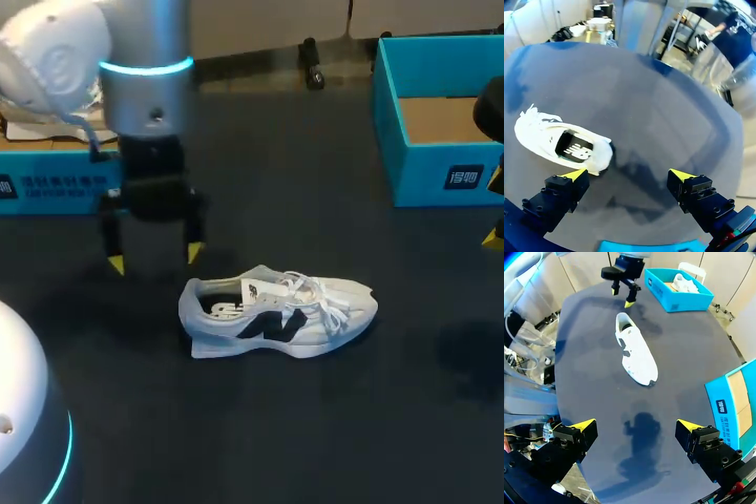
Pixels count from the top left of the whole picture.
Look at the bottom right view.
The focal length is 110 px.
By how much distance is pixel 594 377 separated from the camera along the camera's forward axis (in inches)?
17.26

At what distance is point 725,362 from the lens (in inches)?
15.63

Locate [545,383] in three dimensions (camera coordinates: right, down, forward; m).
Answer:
(-0.895, 0.050, 0.912)

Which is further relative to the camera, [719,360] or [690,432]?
[719,360]

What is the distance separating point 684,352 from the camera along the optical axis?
428 mm

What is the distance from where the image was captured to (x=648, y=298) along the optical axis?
1.754 ft

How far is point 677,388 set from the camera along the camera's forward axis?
1.296 ft

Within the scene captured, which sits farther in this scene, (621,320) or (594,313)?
(594,313)

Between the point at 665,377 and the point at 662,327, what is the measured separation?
0.25 m

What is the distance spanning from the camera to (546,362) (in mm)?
1377

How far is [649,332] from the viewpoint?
467 mm

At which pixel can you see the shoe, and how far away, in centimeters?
(637, 354), 35.8 centimeters

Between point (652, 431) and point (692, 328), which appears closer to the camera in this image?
point (652, 431)

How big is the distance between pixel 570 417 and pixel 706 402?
0.57 meters

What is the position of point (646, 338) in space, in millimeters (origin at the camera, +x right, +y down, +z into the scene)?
(73, -174, 460)

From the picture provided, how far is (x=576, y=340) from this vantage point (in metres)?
0.50

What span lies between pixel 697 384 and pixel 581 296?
963 millimetres

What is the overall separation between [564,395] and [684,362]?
544mm
